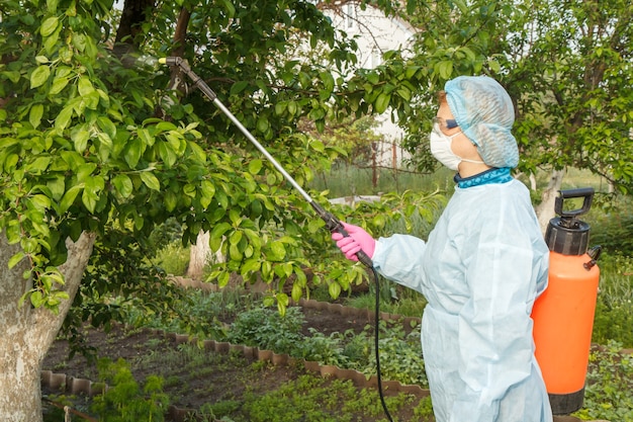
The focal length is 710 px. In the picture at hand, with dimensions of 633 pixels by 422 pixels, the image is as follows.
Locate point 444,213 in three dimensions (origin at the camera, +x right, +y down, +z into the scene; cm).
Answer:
(42, 1, 235)

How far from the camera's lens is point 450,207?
230 centimetres

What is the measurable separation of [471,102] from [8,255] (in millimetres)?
2082

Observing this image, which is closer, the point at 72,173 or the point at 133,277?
the point at 72,173

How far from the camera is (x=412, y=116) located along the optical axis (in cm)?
331

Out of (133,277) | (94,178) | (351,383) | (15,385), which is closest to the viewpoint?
(94,178)

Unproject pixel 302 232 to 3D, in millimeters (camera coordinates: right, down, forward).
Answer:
(-56, 86, 2889)

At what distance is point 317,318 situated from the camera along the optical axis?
23.1ft

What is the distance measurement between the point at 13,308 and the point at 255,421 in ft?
6.72

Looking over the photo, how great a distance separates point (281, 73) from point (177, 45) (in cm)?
49

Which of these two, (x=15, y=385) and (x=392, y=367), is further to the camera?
(x=392, y=367)

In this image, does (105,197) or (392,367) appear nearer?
(105,197)

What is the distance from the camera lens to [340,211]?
293 cm

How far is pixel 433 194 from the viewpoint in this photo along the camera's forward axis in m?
2.96

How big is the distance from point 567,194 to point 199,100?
1.69 meters

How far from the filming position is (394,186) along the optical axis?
40.4ft

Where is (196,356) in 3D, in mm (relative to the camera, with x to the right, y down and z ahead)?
(-1005, 1221, 5953)

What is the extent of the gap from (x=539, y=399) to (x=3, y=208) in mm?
1790

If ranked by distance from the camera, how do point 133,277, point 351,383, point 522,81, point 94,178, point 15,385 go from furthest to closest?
point 522,81
point 351,383
point 133,277
point 15,385
point 94,178

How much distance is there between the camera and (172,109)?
273cm

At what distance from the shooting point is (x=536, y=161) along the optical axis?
22.5ft

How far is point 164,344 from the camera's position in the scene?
254 inches

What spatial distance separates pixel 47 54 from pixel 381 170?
10701mm
